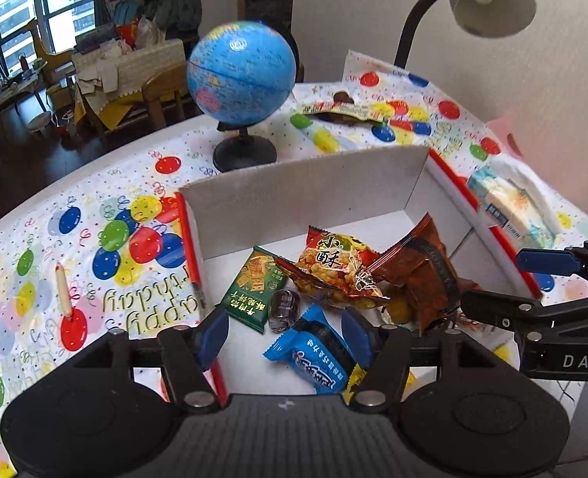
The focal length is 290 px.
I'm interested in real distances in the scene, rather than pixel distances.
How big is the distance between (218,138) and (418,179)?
323mm

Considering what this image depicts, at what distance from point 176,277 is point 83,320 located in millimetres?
126

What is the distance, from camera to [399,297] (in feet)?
0.89

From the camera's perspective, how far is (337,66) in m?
0.87

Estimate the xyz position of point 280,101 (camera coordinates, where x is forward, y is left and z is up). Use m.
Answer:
(0.330, 0.015, 0.168)

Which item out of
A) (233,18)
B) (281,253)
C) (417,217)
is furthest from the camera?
(233,18)

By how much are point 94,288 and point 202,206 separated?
174 millimetres

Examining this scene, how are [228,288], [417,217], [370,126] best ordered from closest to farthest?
[228,288] → [417,217] → [370,126]

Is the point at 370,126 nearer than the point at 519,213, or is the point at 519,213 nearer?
the point at 519,213

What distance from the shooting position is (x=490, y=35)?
0.960 feet

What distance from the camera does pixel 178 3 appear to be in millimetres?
1262

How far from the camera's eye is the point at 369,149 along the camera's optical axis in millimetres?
283

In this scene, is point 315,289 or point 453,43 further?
point 453,43

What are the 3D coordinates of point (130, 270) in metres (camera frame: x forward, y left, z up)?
(0.300, 0.190, -0.036)

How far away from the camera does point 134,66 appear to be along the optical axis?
1333 millimetres

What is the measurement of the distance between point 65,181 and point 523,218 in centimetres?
71.3

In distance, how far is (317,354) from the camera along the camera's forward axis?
8.69 inches

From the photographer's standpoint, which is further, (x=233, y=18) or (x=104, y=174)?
(x=233, y=18)

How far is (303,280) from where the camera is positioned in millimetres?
251

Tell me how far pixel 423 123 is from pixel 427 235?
1.157 ft

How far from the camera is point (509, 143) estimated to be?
1.705ft

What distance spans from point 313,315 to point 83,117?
2086mm

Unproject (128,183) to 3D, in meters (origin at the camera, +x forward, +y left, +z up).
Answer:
(0.386, 0.251, 0.085)
